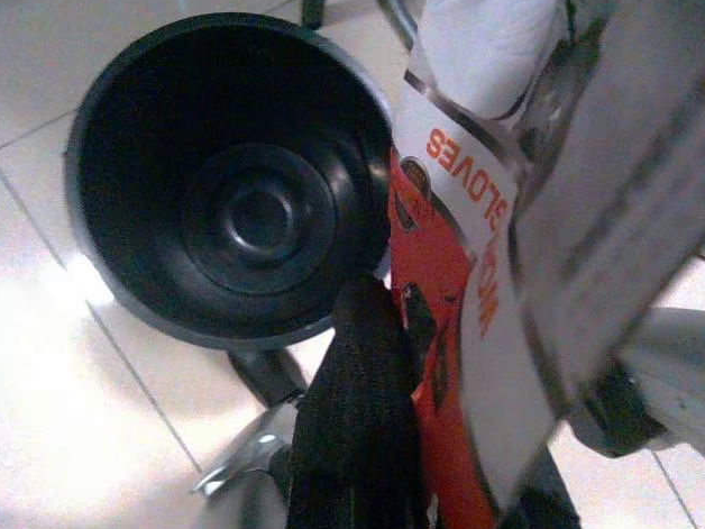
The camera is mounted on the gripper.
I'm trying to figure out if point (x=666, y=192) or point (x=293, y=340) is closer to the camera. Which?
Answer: point (x=666, y=192)
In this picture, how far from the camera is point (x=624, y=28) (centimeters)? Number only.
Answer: 4.5
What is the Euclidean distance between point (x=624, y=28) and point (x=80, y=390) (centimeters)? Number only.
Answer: 63.5
